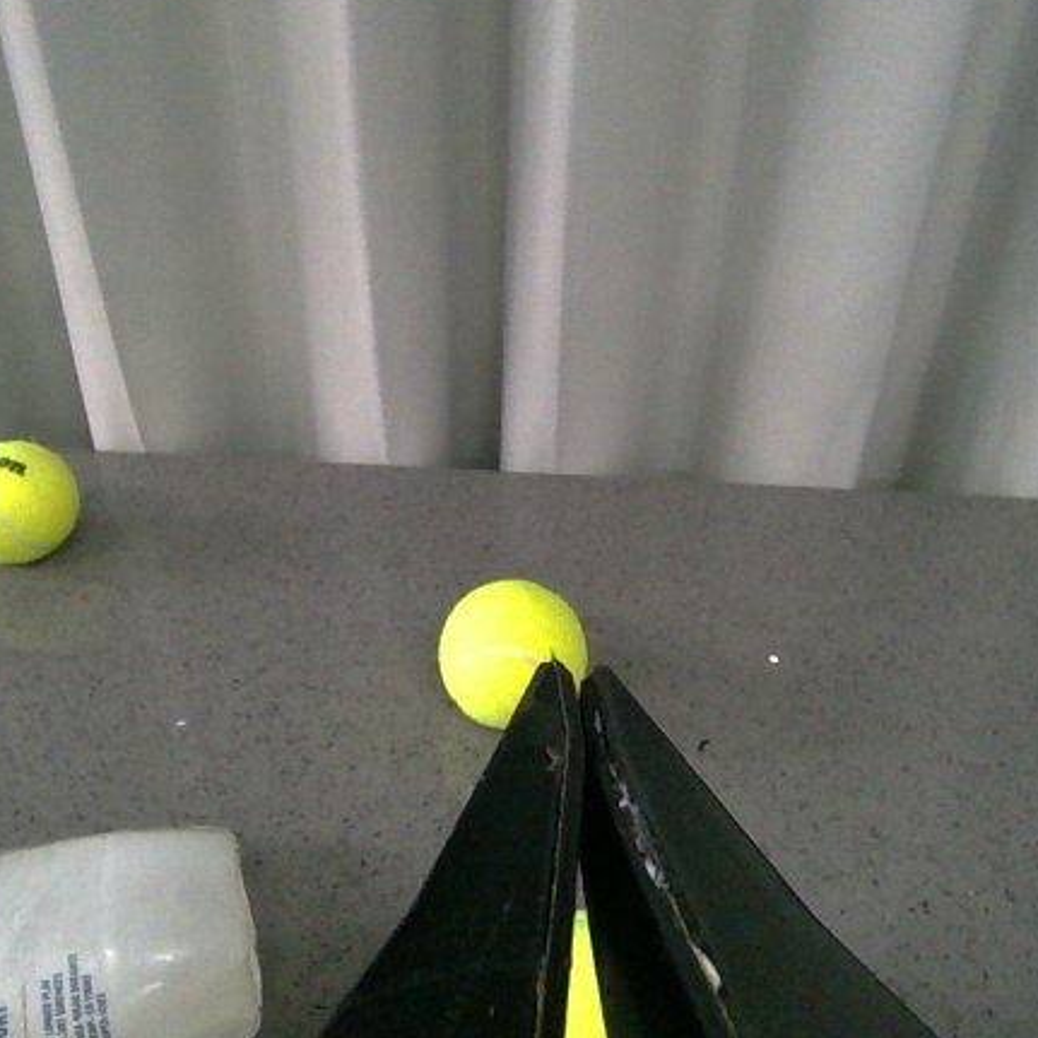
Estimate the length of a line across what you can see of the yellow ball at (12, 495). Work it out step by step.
True size ≈ 6.6 cm
Edges: (12, 441), (12, 562)
Apparent size = 562 - 441 = 121 px
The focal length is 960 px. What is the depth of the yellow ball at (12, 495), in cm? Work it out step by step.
Distance from the camera = focal length · true size / apparent size = 960 · 6.6 / 121 = 52.4 cm
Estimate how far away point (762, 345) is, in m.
0.595
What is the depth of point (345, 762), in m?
0.423
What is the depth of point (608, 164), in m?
0.519
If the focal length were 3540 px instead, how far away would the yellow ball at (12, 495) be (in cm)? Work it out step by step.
Distance from the camera = focal length · true size / apparent size = 3540 · 6.6 / 121 = 193.1 cm
